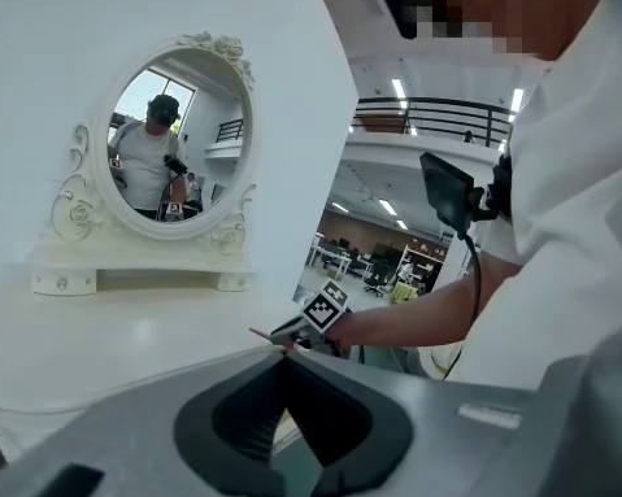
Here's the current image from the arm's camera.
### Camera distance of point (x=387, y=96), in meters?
3.531

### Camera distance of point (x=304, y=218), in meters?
1.233

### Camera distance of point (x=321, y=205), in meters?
1.363

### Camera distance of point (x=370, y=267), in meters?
5.710

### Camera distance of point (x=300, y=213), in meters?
1.176

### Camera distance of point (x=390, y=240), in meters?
5.834

